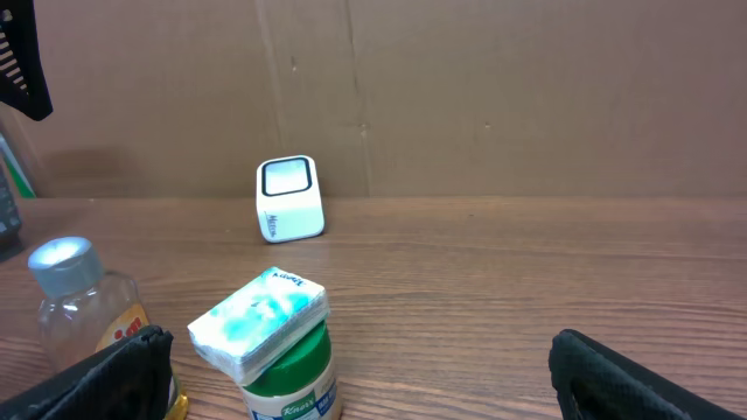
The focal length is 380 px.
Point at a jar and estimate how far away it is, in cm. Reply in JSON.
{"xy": [292, 394], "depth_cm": 23.4}
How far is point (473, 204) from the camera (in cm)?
58.5
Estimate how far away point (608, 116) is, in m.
0.518
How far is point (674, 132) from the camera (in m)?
0.507
